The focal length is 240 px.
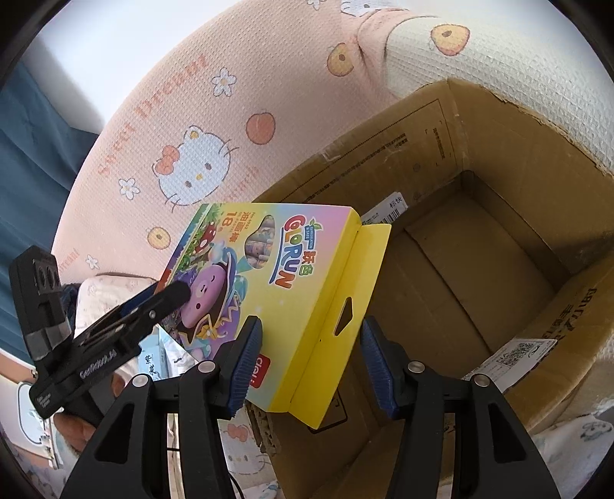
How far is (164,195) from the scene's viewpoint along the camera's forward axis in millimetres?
397

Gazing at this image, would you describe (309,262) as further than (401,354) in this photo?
Yes

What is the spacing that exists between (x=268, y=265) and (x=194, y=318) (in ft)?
0.228

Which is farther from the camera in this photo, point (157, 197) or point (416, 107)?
point (157, 197)

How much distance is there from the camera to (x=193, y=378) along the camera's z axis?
0.066 metres

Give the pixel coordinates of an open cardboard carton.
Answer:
[499,161]

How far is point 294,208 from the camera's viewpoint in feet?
0.472

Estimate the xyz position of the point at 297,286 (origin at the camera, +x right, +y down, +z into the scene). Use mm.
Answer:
(-5, 13, 119)

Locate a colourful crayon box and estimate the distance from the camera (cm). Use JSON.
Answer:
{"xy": [292, 261], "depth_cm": 12.7}

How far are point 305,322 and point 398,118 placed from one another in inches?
7.02

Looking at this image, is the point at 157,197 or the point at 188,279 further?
the point at 157,197

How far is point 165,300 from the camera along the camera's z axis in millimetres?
148

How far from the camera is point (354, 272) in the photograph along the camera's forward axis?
0.119m

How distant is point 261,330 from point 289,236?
2.17 inches

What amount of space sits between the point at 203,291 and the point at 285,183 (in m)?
0.102

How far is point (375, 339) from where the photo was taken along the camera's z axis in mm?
90

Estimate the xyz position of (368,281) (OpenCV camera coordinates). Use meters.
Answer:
(0.031, 0.011, 0.114)

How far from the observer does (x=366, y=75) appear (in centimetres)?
28.7

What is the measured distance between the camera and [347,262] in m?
0.123
